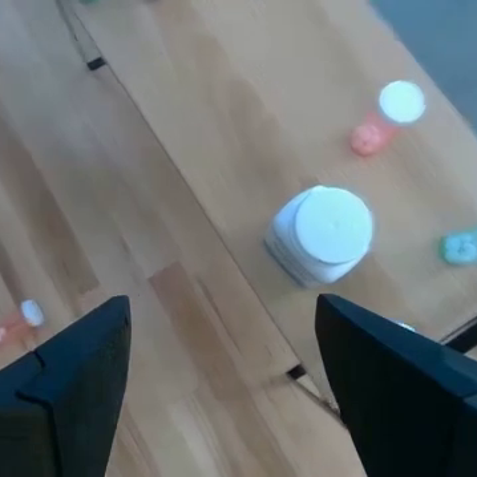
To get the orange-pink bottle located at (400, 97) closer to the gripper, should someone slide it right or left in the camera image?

left

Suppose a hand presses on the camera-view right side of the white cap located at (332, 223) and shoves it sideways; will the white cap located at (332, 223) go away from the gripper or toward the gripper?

toward the gripper

